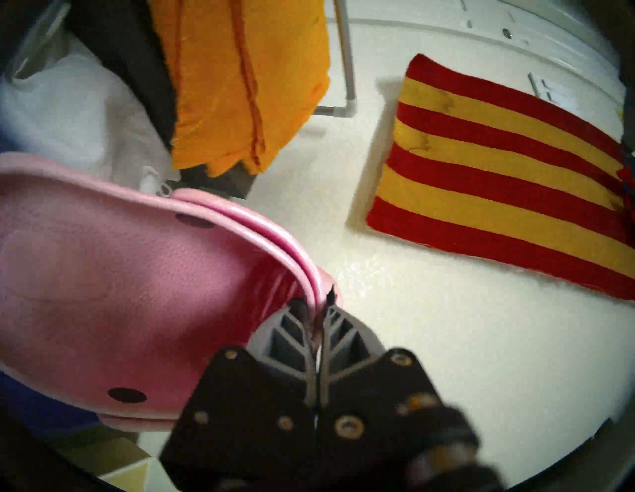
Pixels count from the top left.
- the point at (365, 339) camera range: 0.088 metres
- depth at the point at (349, 60): 0.257 metres
- farther object (the point at (194, 354) | the point at (308, 229)): the point at (308, 229)
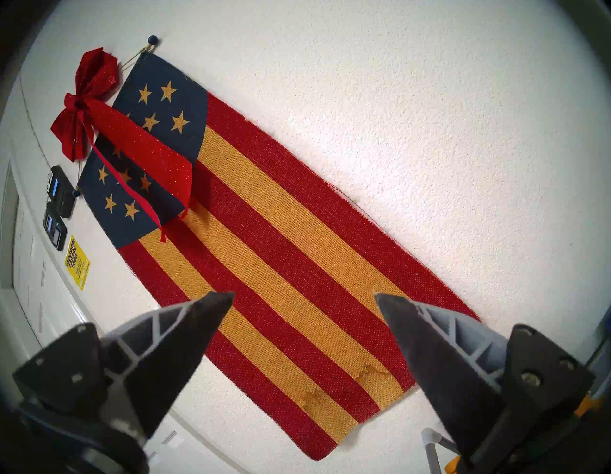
- the point at (321, 160) camera range: 0.315 metres
- depth at the point at (500, 118): 0.255 metres
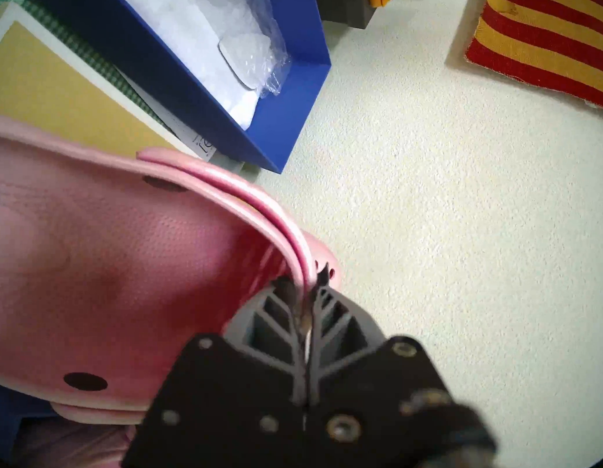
- the point at (296, 214) camera range: 0.384 metres
- depth at the point at (514, 425): 0.255 metres
